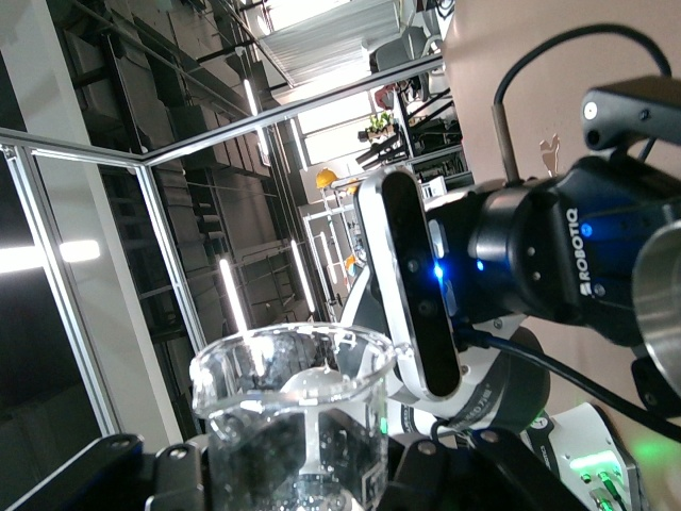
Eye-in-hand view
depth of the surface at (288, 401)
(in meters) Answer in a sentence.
The distance between the lens and the surface at (288, 401) is 0.096 m.
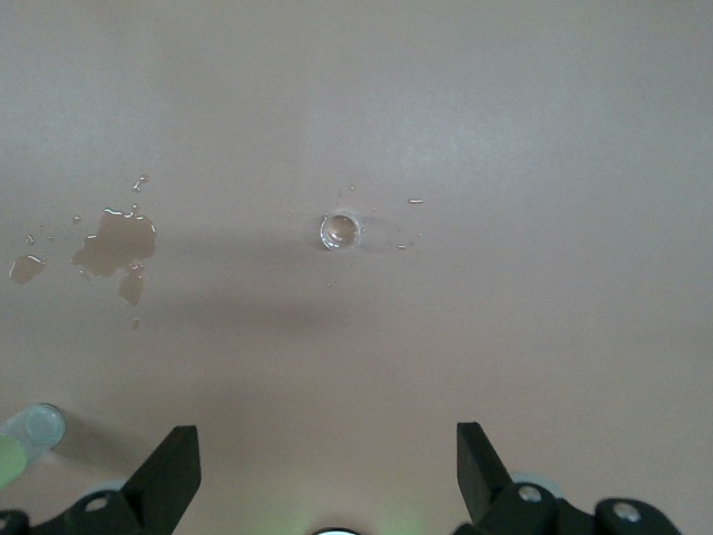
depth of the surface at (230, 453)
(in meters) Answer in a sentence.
The distance between the lens and the surface at (230, 453) is 0.687 m.
